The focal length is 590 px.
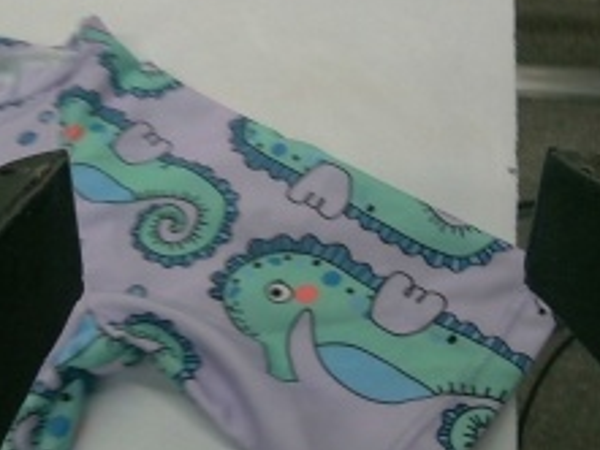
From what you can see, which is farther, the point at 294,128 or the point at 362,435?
the point at 294,128

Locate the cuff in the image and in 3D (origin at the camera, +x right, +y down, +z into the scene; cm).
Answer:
(487, 391), at (5.3, 4.7, 17.3)

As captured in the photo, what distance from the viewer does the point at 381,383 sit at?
0.594ft

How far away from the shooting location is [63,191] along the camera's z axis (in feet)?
0.312

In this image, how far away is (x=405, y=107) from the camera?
10.08 inches

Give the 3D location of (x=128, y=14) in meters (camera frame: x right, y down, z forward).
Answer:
(-0.097, -0.120, 0.325)

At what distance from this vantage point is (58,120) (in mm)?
259

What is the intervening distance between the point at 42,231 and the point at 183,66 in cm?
21.9

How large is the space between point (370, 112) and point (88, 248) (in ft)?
0.426

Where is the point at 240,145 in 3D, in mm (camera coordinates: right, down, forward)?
(-25, -34, 245)

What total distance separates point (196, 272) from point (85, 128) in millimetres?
93

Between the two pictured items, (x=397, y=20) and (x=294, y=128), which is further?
(x=397, y=20)

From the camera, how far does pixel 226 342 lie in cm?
17.8

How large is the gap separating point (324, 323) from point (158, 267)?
2.54 inches

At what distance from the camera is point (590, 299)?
0.305ft

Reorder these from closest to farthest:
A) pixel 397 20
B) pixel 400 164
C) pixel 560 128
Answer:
pixel 400 164 < pixel 397 20 < pixel 560 128

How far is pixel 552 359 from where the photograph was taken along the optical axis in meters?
0.911

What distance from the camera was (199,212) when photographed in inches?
8.86
